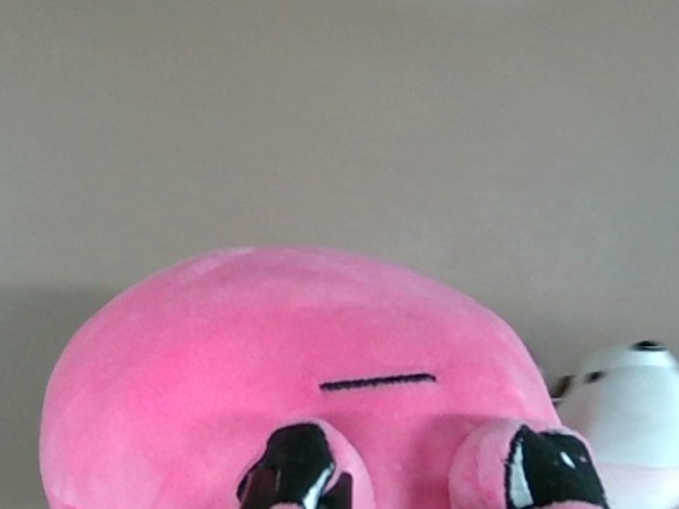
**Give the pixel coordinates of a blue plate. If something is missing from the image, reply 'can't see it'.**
can't see it

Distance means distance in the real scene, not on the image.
**Tell me the distance between the spot at 265,120 and the spot at 222,388.**
approx. 332 mm

**Does this frame include the toy?**
yes

**Give an estimate of the distance between the can near 467,251 and the spot at 575,302. If something is missing from the image, reply 'can't see it'.**
can't see it

